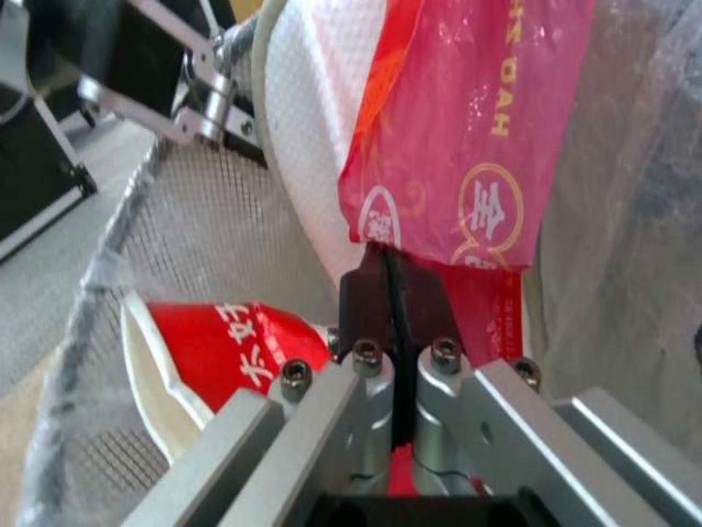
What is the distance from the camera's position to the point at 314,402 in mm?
73

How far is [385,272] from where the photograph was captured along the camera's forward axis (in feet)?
0.399

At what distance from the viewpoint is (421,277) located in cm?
11.7

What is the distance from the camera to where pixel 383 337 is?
3.86 inches

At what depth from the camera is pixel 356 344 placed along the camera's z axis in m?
0.091

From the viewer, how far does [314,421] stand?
69 millimetres

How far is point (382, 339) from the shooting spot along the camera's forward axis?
0.318 ft

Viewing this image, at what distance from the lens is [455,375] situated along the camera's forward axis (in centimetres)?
8.9
